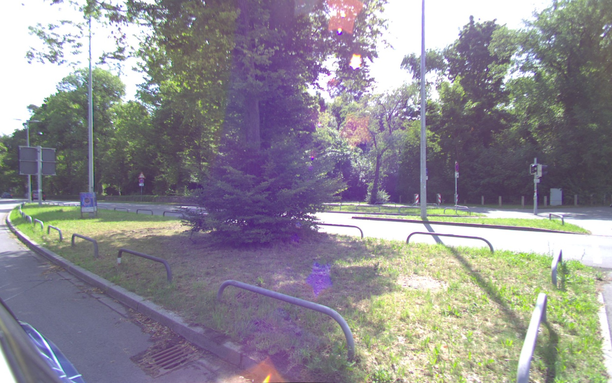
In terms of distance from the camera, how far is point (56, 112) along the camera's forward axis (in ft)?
180

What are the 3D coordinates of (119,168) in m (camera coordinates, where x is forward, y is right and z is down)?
(48.17, -27.56, -3.21)

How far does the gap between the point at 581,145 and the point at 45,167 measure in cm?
4237

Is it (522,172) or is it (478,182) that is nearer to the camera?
(522,172)

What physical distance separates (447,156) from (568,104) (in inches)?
389

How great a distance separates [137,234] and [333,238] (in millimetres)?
5697

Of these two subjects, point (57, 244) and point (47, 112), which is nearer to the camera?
point (57, 244)

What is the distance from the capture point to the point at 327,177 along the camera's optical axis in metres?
8.11

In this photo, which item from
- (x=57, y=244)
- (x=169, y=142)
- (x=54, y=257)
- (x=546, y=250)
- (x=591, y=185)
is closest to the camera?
(x=54, y=257)

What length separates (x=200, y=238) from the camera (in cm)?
805

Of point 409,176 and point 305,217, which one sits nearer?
point 305,217

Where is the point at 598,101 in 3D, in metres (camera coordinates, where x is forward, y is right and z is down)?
(22.69, 21.22, -6.15)

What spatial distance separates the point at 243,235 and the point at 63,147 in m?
64.6

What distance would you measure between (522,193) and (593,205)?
5175 mm

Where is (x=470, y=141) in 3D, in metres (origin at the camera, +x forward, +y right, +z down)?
(36.89, 19.68, -5.55)

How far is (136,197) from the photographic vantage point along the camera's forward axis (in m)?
42.5

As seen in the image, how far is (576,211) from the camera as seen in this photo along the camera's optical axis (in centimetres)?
2109

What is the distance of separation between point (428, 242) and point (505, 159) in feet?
82.8

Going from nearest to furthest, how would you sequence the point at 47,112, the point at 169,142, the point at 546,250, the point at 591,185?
the point at 546,250, the point at 591,185, the point at 169,142, the point at 47,112

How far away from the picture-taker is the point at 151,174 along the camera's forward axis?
1947 inches

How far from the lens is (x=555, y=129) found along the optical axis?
26253 millimetres

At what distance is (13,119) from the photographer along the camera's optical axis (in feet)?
106

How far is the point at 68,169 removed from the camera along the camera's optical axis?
64727 millimetres
